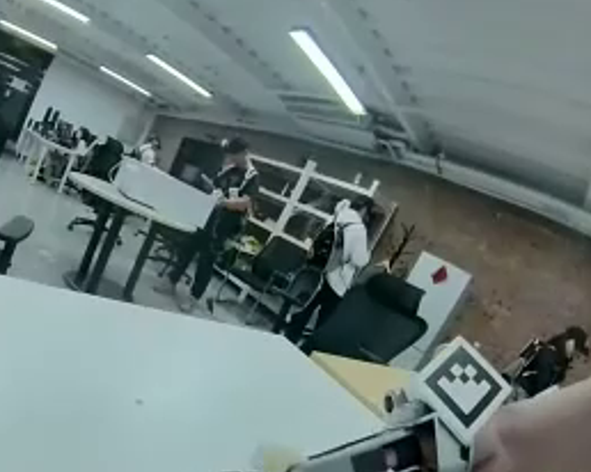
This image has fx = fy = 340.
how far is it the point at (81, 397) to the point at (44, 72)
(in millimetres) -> It comes to 6618 mm.
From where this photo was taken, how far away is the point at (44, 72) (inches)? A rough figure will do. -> It's about 187 in away.
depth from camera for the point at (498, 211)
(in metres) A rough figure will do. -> 3.76 m or so.
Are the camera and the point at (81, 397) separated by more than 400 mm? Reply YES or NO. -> NO
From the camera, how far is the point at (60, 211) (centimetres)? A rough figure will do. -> It's about 383 cm away.
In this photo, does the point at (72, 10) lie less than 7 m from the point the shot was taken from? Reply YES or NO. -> YES
